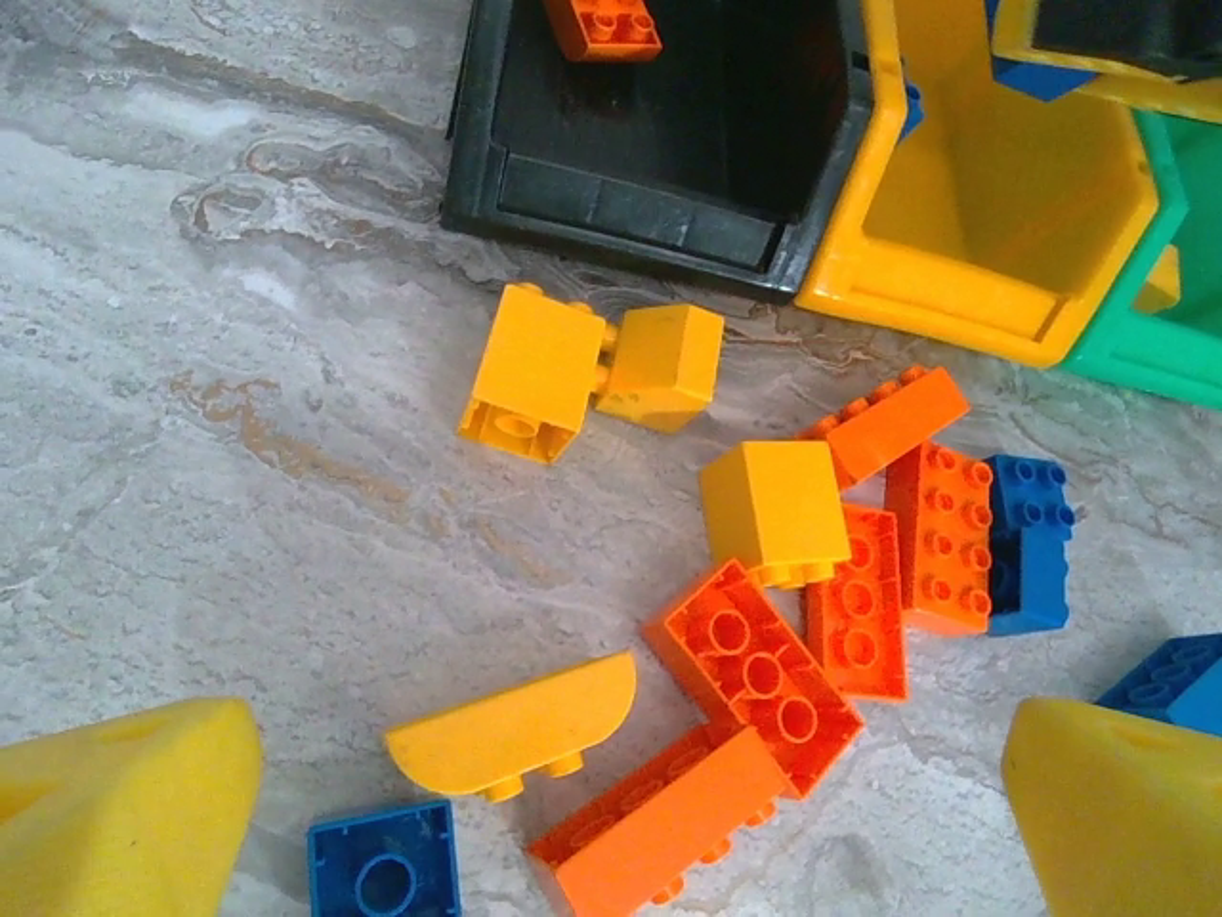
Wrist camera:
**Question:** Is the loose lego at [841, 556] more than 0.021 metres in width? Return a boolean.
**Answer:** true

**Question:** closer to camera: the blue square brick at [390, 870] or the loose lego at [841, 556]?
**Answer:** the blue square brick

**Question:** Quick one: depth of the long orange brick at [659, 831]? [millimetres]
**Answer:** 185 millimetres

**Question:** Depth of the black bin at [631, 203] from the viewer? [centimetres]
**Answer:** 23.2 centimetres

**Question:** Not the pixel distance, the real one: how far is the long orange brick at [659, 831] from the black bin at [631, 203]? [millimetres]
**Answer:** 178 millimetres

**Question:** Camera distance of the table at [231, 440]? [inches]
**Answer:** 8.2 inches

